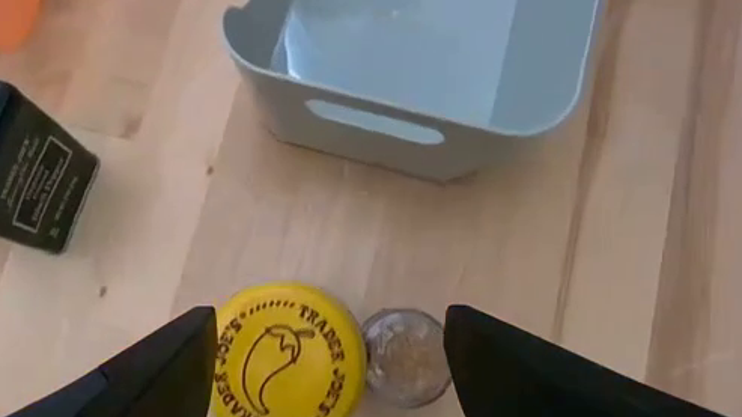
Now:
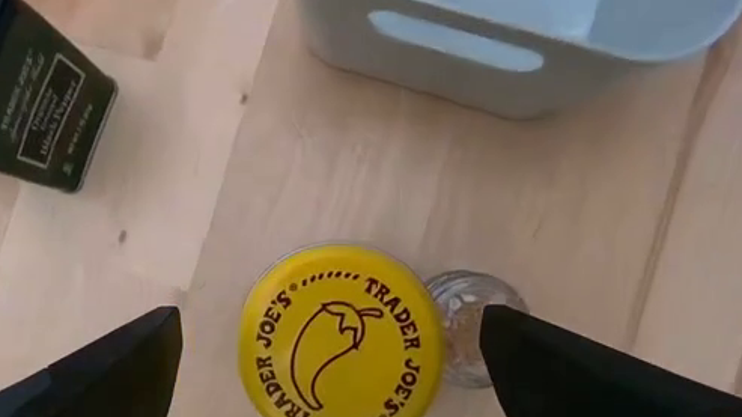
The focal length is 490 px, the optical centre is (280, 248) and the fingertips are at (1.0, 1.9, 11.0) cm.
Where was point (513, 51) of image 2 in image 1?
[419, 129]
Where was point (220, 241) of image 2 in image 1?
[191, 291]
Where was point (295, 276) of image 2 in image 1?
[244, 305]
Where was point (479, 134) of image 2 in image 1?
[410, 194]
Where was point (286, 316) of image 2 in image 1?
[238, 339]
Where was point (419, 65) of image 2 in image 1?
[352, 139]
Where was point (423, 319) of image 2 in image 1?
[346, 337]
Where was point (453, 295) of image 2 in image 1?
[386, 327]
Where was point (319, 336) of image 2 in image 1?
[264, 353]
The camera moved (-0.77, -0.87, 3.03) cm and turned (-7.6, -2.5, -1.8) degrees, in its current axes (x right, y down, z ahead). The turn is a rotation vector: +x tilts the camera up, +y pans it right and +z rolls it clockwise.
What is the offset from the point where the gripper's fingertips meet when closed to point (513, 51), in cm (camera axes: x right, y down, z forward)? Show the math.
Match in image 1: (419, 129)
Lens distortion: small
Without the rotation = (419, 129) rotated by (7.6, 2.5, 1.8) degrees = (454, 60)
Parallax in x = 454 − 513 = -59 px
Pixels from centre = 454 − 280 = 174 px
Depth = (focal length × move right − pixels from centre × move ahead) / parallax = (490 × (-0.77) − 174 × 3.03) / (-59) = (-377.3 − 527.22) / (-59) = -904.52 / (-59) = 15.3 cm
Right of the camera = (x − centre x) × depth / focal length = (513 − 280) × 15.3 / 490 = 7.3 cm
Down from the camera = (y − centre y) × depth / focal length = (51 − 248) × 15.3 / 490 = -6.2 cm
Offset = (right, down, depth) − fingertips = (7.3, -6.2, 15.3) − (1.0, 1.9, 11.0) = (6.3, -8.1, 4.3) cm
Between the fingers? no
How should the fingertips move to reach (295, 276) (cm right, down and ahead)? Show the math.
Match in image 1: (244, 305)
Lens distortion: small
Without the rotation = (244, 305) rotated by (7.6, 2.5, 1.8) degrees = (265, 239)
Parallax in y = 239 − 276 = -37 px
Pixels from centre = 239 − 248 = -9 px
Depth = (focal length × move down − pixels from centre × move ahead) / parallax = (490 × (-0.87) − (-9) × 3.03) / (-37) = (-426.3 − (-27.27)) / (-37) = -399.03 / (-37) = 10.8 cm
Right of the camera = (x − centre x) × depth / focal length = (295 − 280) × 10.8 / 490 = 0.3 cm
Down from the camera = (y − centre y) × depth / focal length = (276 − 248) × 10.8 / 490 = 0.6 cm
Offset = (right, down, depth) − fingertips = (0.3, 0.6, 10.8) − (1.0, 1.9, 11.0) = (-0.7, -1.3, -0.2) cm
Between the fingers? maybe
